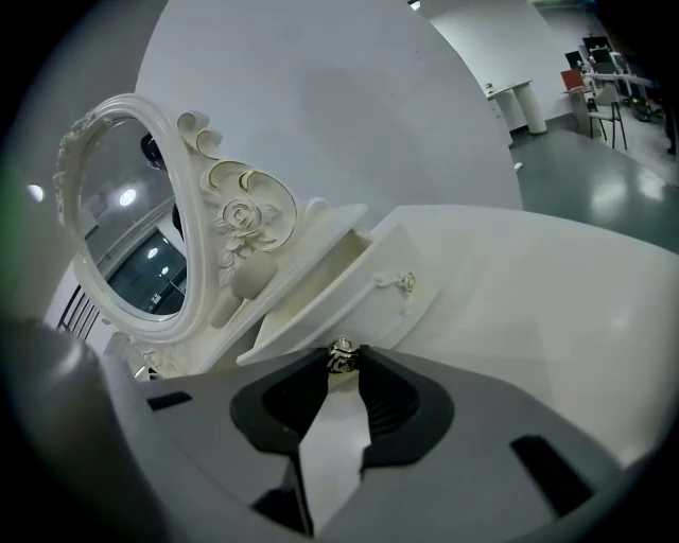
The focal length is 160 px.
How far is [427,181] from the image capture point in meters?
0.36

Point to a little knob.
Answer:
[405,281]

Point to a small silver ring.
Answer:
(343, 356)

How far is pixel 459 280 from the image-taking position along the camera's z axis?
0.13 metres

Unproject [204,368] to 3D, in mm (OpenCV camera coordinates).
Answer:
(-222, 160, 187)

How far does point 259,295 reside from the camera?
198 millimetres

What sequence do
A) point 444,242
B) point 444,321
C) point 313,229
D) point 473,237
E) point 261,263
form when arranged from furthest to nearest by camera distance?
1. point 313,229
2. point 261,263
3. point 444,242
4. point 473,237
5. point 444,321

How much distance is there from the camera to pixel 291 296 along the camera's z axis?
0.17 m

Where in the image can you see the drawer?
(355, 279)

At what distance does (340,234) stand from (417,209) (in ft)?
0.66

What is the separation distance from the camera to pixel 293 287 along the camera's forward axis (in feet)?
0.54

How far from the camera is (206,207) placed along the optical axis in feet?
0.69

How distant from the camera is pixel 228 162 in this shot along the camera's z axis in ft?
0.65

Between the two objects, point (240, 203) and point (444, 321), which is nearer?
point (444, 321)

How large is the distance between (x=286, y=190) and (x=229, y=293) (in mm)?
184

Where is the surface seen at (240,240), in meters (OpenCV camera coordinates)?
(-0.175, -0.051, 0.248)

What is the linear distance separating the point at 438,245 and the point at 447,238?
1.5 cm

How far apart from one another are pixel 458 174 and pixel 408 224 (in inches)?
9.40

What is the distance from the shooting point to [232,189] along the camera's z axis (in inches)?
8.74

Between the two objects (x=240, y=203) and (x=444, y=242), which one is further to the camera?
(x=240, y=203)
